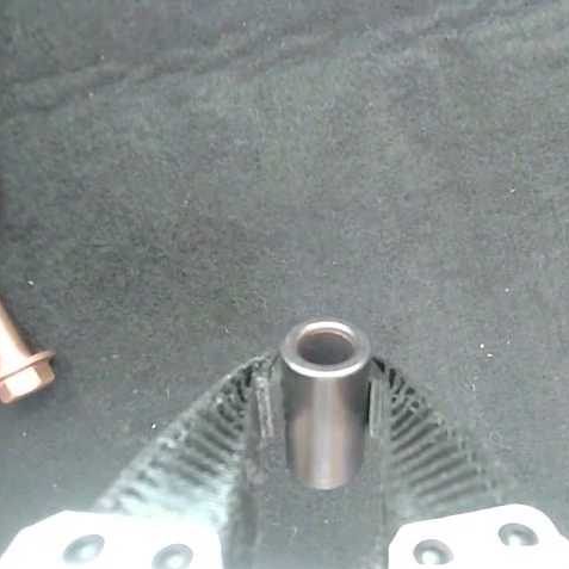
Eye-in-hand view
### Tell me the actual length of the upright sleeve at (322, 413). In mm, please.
~41 mm

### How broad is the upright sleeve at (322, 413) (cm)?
~1.9 cm

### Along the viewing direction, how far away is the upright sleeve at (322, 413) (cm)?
~11.6 cm

